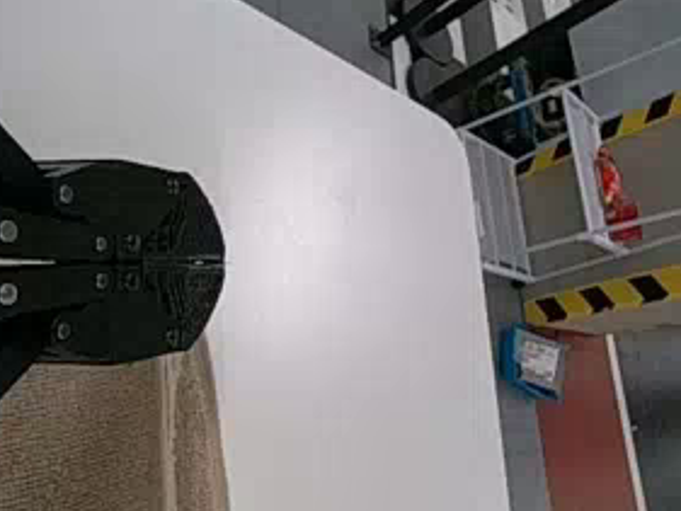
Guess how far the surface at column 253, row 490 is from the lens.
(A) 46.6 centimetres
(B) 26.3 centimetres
B
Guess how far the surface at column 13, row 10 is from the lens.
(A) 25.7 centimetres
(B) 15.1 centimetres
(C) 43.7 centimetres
A
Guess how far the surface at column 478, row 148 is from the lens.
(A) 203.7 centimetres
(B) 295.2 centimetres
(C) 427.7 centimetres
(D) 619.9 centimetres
A
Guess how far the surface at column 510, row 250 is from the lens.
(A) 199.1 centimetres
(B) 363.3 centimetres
A
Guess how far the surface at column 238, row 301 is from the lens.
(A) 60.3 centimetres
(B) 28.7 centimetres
B
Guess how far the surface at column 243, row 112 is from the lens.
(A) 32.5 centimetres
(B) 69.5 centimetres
A
